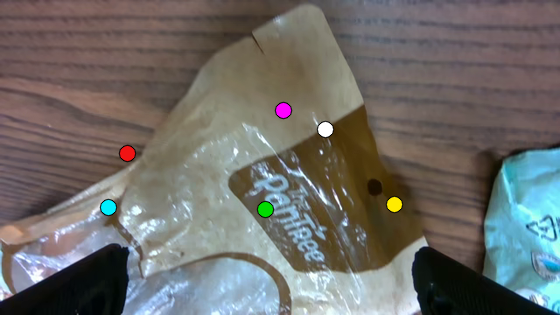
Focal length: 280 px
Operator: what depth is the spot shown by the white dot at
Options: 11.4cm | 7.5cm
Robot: 11.4cm
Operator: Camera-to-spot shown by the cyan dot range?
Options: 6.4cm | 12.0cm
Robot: 12.0cm
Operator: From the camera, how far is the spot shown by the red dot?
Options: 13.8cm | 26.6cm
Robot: 13.8cm
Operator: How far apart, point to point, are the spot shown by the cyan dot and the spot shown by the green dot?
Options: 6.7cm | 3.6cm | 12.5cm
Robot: 6.7cm
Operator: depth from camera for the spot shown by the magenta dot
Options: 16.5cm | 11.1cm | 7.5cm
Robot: 11.1cm
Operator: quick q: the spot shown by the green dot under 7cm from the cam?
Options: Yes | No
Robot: No
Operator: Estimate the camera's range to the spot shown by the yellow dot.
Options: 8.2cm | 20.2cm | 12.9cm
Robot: 12.9cm
